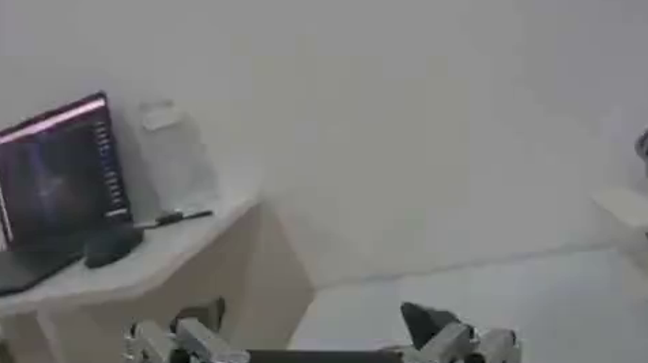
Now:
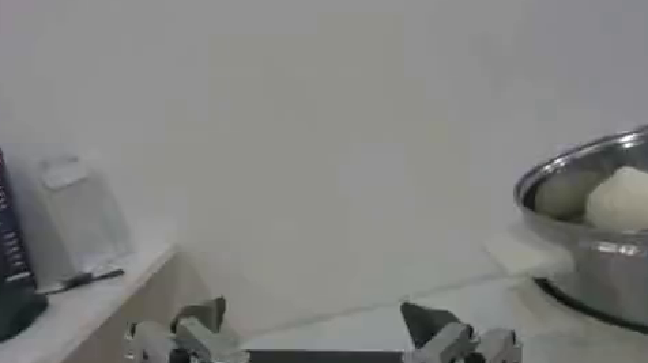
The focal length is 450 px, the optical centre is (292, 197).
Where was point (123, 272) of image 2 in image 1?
[211, 213]
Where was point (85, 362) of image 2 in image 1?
[171, 296]
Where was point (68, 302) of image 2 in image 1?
[162, 236]
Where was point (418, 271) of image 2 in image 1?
[507, 235]
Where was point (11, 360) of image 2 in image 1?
[114, 280]
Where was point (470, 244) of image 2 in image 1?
[569, 209]
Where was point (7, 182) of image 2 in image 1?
[111, 123]
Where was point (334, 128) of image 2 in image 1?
[428, 79]
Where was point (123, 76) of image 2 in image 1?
[217, 23]
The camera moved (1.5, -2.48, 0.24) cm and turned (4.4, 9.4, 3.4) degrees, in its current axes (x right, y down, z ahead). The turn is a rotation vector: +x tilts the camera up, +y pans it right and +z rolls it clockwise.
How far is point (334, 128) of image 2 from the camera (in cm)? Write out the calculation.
Match in image 1: (428, 79)
Lens distortion: small
With the camera's turn undone = (428, 79) rotated by (-4.4, -9.4, -3.4) degrees = (343, 113)
Shift in y = 113 - 128 = -15 px
Pixels from centre = 113 - 197 = -84 px
Depth = (focal length × move down - pixels from centre × move ahead) / shift = (450 × (-2.48) - (-84) × 0.24) / (-15) = (-1116 - (-20.16)) / (-15) = -1095.84 / (-15) = 73.1 cm
